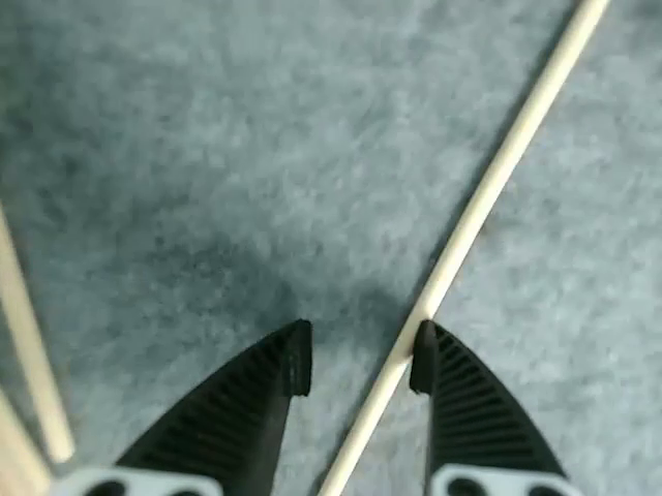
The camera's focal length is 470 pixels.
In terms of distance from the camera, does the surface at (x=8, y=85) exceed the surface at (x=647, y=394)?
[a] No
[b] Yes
a
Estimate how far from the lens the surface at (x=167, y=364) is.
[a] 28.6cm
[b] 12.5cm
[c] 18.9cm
b
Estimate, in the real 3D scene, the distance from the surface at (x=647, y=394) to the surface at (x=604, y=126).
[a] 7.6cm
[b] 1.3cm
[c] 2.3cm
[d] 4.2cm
a
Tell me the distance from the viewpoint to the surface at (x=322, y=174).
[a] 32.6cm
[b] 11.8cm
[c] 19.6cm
b
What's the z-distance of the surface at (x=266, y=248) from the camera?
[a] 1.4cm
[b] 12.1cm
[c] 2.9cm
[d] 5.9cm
b
